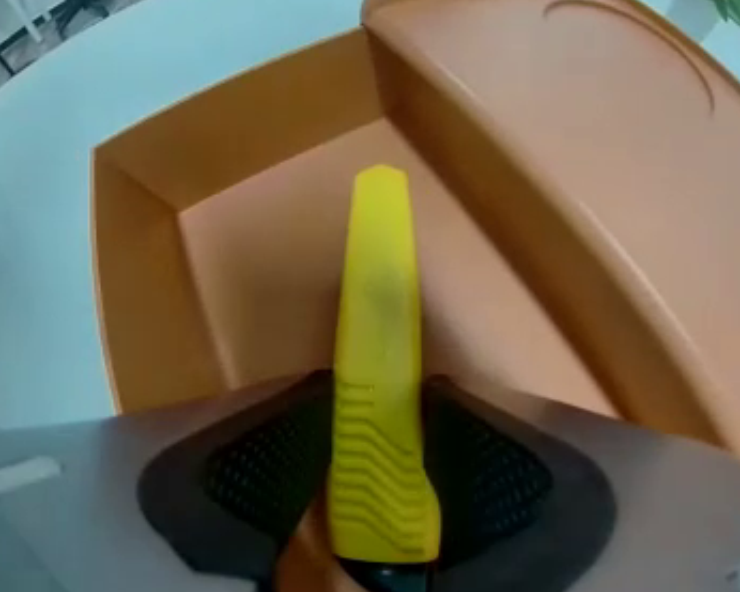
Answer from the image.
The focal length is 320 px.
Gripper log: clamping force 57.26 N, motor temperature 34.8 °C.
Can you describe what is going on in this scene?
A gripper with black fingers is holding a yellow object with a ridged grip. Beneath it is an open orange container with slanted sides, resting on a pale blue surface.
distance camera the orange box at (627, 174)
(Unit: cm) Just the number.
6.8
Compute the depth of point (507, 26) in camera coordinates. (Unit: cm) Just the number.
8.6
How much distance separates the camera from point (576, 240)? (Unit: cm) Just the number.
7.3
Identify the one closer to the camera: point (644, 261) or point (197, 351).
point (644, 261)
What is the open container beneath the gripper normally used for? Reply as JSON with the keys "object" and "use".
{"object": "open container", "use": "holding or storing items"}
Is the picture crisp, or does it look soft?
The picture looks somewhat soft, with little fine detail.
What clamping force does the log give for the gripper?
The log gives a clamping force of 57.26 N.
